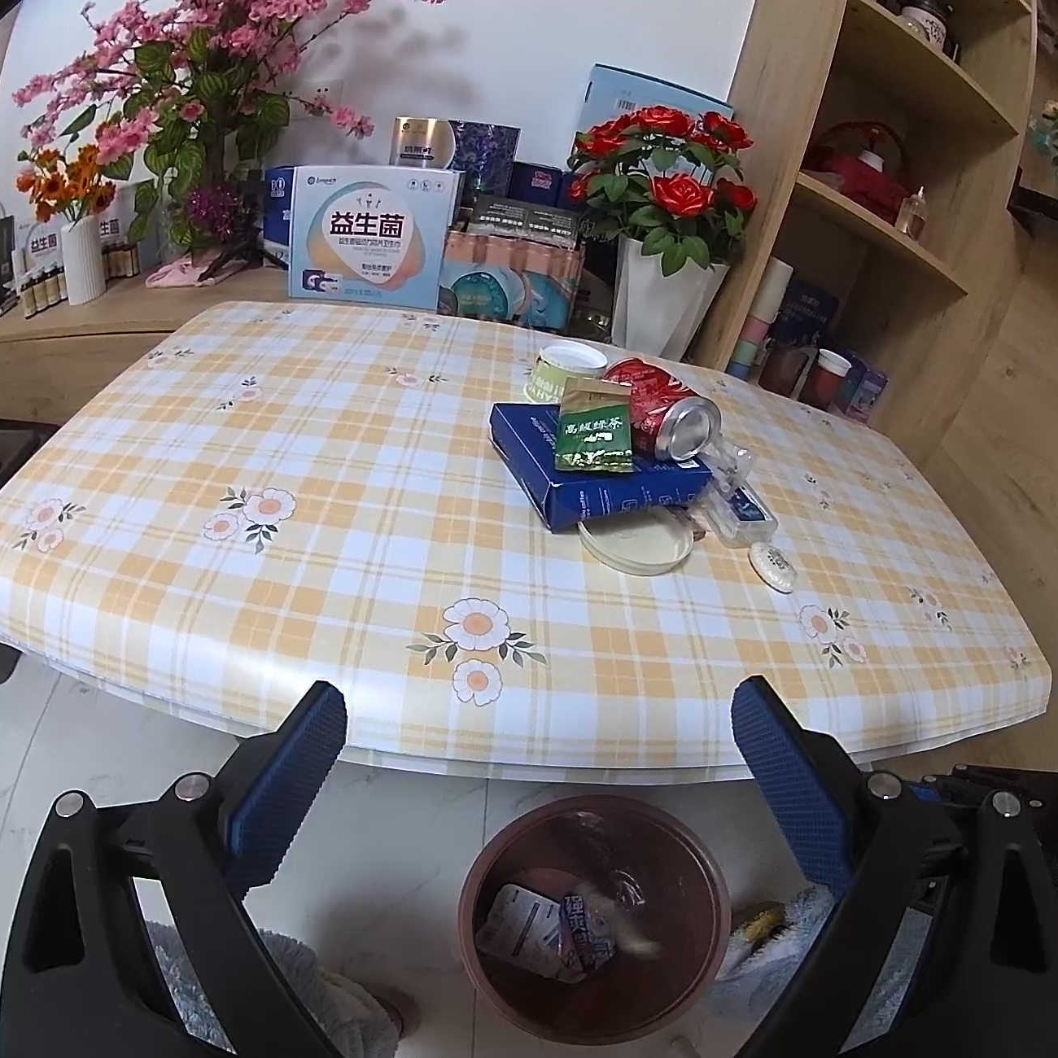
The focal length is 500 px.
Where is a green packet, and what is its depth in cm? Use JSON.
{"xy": [595, 409], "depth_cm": 36.9}
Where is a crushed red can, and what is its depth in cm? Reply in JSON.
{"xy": [671, 420], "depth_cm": 35.6}
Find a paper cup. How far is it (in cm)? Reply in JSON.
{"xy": [559, 361], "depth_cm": 47.6}
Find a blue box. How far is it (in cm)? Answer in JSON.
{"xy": [522, 431], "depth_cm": 37.6}
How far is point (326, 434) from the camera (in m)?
0.397
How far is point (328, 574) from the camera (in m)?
0.293
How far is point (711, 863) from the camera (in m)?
0.406
